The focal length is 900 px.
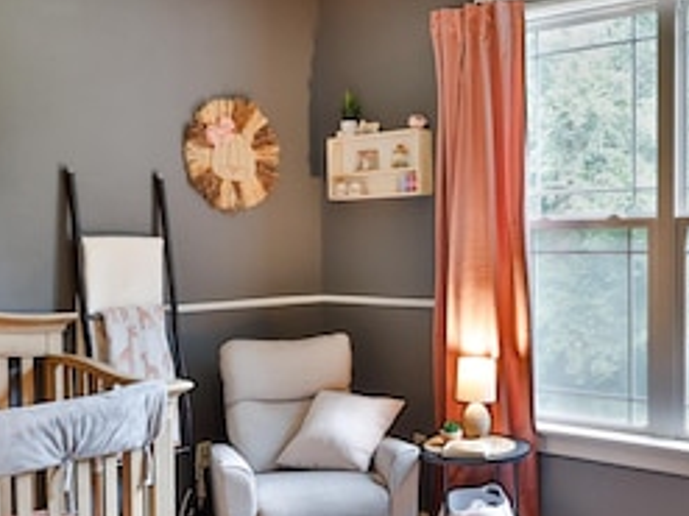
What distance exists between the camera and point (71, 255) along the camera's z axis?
148 inches

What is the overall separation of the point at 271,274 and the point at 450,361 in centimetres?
105

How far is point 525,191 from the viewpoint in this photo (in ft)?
12.0

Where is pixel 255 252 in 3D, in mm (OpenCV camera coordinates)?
(-399, -24, 4363)

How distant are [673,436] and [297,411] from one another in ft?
5.16

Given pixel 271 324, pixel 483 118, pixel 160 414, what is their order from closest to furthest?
1. pixel 160 414
2. pixel 483 118
3. pixel 271 324

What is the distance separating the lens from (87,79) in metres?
3.80

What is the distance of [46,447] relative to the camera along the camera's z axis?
2833mm

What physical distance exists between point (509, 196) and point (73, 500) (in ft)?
6.48

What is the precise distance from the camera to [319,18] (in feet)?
15.1

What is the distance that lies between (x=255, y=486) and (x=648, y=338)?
160cm

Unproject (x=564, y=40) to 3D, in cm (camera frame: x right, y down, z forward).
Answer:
(92, -90, 366)

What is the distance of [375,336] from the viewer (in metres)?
4.38

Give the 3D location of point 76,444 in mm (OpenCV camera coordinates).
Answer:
(-799, 573, 2901)

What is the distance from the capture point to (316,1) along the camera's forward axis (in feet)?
15.1

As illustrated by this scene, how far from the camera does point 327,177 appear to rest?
14.9 feet

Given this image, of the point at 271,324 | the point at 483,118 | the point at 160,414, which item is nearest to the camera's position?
the point at 160,414

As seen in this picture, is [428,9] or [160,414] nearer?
[160,414]

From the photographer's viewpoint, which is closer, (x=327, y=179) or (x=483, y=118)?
(x=483, y=118)

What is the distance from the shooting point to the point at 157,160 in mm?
4020

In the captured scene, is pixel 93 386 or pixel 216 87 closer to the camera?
pixel 93 386

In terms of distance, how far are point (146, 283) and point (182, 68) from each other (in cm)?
96

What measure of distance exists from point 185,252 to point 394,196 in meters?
0.96
